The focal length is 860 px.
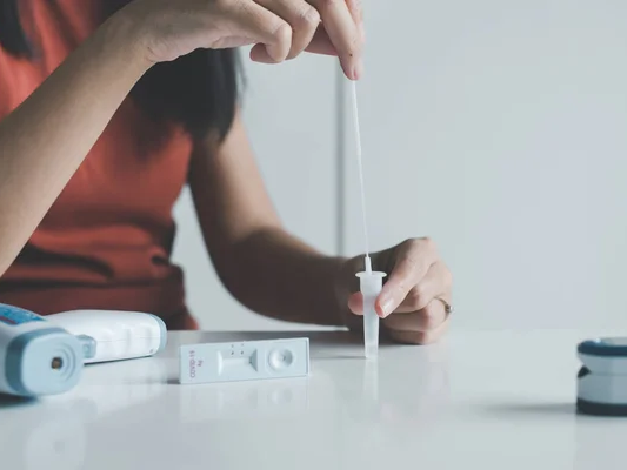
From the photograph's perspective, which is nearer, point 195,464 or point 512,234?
point 195,464

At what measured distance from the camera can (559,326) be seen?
1.93m

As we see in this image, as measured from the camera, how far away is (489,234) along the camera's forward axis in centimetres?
192

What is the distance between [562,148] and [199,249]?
828 mm

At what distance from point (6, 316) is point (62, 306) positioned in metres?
0.47

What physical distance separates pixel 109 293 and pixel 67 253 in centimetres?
7

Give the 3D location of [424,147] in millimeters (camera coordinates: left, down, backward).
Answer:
(-243, -192, -1889)

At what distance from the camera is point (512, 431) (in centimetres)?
47

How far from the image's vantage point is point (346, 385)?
1.97 feet

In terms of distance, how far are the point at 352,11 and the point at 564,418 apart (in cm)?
41

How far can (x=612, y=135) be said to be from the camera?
1.91m

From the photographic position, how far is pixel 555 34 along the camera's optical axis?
189 cm

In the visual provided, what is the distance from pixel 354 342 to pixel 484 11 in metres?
1.30

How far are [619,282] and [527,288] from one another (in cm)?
22

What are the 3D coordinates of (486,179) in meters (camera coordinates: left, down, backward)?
(-0.38, -0.12, -1.90)

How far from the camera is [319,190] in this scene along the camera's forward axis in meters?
1.87

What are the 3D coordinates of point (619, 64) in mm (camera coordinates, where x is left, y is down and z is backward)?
(-674, -377, -1900)

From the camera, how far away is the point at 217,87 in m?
1.11

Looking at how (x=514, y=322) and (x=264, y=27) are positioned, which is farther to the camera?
(x=514, y=322)

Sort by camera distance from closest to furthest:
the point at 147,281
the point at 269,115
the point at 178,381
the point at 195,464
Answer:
1. the point at 195,464
2. the point at 178,381
3. the point at 147,281
4. the point at 269,115

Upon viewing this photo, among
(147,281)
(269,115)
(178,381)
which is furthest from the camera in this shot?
(269,115)

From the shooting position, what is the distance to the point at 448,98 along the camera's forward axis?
187 centimetres

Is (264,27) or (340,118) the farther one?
(340,118)
